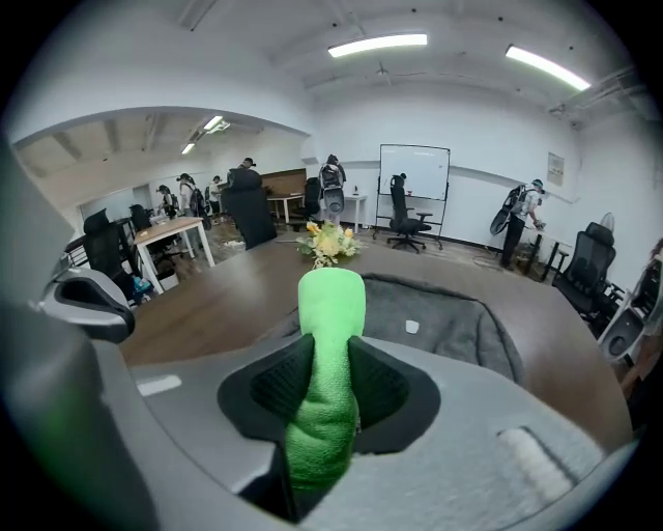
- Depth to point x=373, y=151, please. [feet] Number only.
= 8.6
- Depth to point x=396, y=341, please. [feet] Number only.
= 0.6
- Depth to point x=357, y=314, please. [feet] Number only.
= 0.4
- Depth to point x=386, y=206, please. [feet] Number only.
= 9.5
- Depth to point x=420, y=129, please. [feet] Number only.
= 6.8
